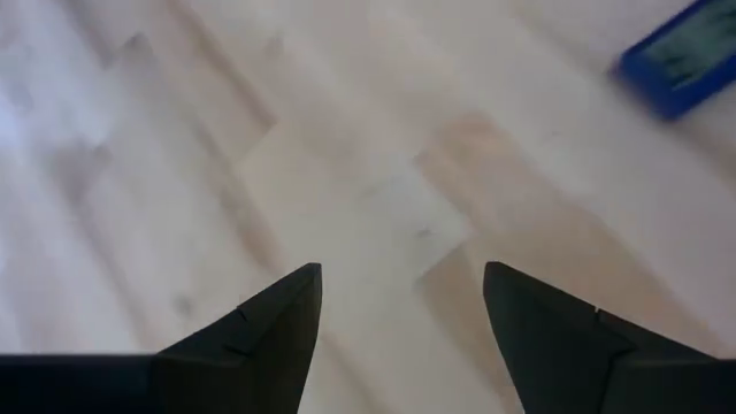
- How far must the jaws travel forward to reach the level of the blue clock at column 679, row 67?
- 0.046 m
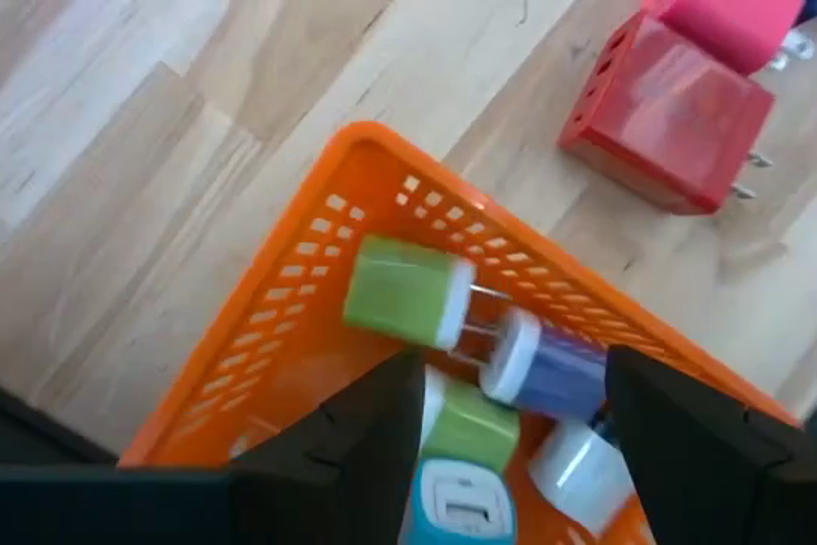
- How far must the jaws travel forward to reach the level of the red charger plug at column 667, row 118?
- 0.065 m
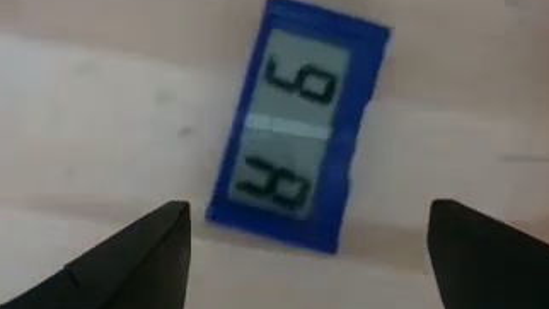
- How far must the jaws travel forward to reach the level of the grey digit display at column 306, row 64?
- 0.042 m
